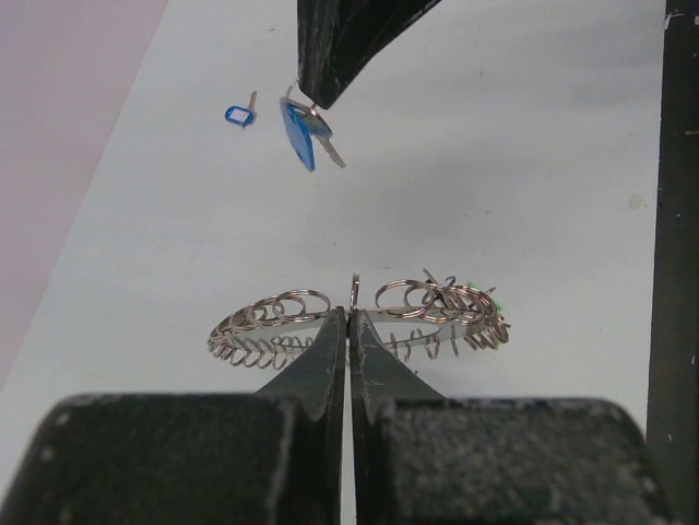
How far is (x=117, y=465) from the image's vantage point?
0.103 feet

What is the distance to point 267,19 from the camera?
23.88 inches

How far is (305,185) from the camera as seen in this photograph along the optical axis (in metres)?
0.49

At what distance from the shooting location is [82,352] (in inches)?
20.39

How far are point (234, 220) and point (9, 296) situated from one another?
0.31 meters

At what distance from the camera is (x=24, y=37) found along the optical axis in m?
0.52

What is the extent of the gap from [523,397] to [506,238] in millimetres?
139

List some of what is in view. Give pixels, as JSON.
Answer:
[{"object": "keyring", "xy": [273, 318]}]

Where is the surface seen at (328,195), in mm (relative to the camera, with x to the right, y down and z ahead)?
(-28, -78, 472)

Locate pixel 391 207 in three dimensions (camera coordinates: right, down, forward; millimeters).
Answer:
(39, -60, 441)

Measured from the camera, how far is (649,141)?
1.234 ft

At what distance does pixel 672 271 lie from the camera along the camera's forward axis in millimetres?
340

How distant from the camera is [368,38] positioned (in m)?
0.16

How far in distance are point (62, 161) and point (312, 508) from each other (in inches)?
26.42

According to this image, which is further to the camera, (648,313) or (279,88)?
(279,88)

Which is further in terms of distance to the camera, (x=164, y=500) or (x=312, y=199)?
(x=312, y=199)

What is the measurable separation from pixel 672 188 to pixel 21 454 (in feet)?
2.41

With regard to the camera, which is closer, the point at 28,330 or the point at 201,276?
the point at 201,276
